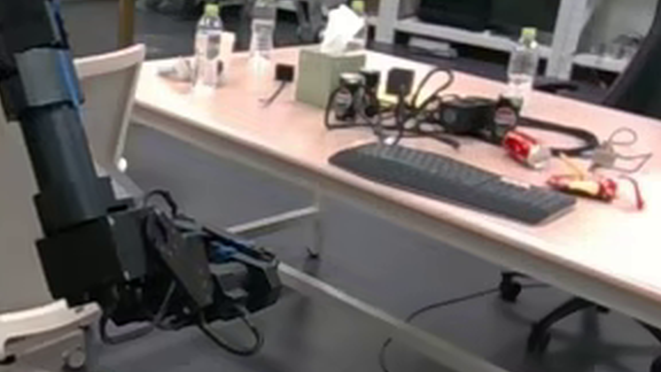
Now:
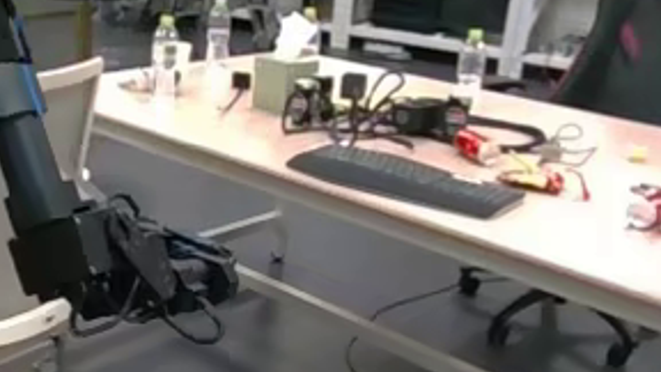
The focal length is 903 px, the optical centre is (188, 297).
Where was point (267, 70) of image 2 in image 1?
[311, 62]
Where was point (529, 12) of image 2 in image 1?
[581, 11]
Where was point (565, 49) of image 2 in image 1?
[617, 51]
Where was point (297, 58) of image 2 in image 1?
[343, 52]
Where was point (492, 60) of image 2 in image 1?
[543, 60]
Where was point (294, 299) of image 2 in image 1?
[330, 298]
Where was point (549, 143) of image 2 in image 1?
[602, 148]
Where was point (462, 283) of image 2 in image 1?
[503, 287]
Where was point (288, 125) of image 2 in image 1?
[331, 120]
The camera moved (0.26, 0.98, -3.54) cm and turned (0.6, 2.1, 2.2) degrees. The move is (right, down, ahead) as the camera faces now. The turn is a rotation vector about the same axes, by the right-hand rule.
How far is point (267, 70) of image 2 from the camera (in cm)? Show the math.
In image 1: (311, 62)
Lens distortion: small
Corrected for the turn = (311, 62) rotated by (-0.6, -2.1, -2.2) degrees = (268, 69)
Shift in x = 268 − 267 = 1 px, too small to triangulate
Depth ≈ 218.0 cm
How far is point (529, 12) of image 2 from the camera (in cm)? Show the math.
In image 1: (581, 11)
Lens distortion: small
Corrected for the turn = (581, 11) rotated by (-0.6, -2.1, -2.2) degrees = (530, 12)
Shift in x = 530 − 529 = 1 px, too small to triangulate
Depth ≈ 643.9 cm
